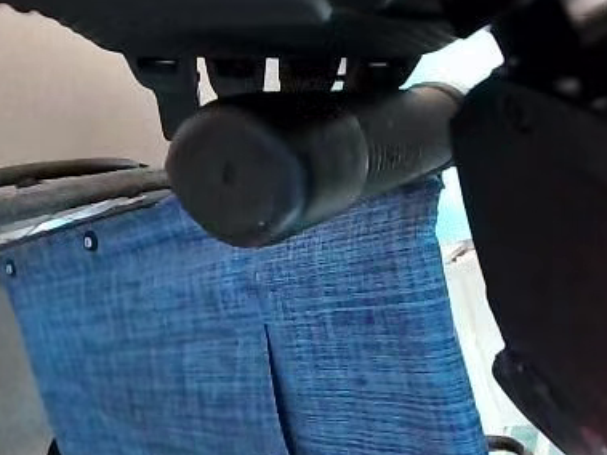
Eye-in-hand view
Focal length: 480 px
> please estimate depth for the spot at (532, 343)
85 mm
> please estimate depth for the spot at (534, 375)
89 mm
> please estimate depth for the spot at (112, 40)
75 mm
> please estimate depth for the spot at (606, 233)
64 mm
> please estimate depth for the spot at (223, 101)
83 mm
